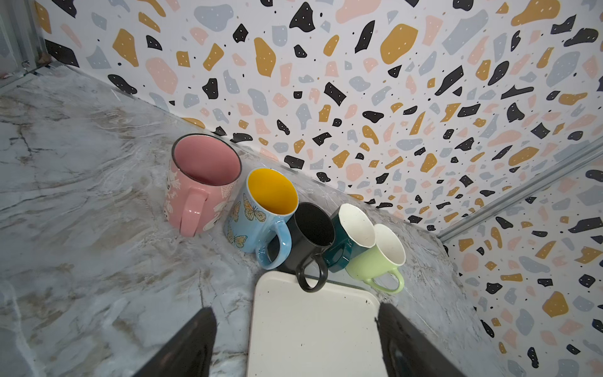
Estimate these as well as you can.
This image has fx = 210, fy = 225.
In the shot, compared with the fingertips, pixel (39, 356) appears lower.
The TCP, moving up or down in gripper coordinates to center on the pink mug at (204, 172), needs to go 24 mm down.
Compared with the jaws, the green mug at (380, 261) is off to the right.
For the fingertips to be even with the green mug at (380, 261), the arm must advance 235 mm.
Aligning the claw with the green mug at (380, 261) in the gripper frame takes 155 mm right and 182 mm down.
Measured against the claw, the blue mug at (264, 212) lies left.
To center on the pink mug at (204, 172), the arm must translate left.
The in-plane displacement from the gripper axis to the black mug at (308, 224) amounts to 24 mm right and 124 mm down.
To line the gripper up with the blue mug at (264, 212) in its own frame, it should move 41 mm left and 55 mm down.
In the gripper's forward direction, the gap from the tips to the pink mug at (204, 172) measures 247 mm.
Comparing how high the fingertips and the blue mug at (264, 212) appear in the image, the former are lower.
